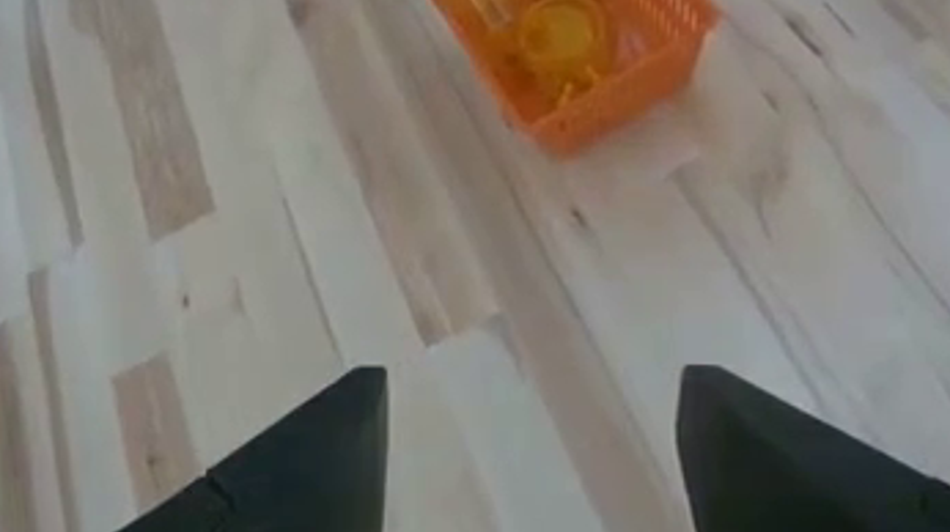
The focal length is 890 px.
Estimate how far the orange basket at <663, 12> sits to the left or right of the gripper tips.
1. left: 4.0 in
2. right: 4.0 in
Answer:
2
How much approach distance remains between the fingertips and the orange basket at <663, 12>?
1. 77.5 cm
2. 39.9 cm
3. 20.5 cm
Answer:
2
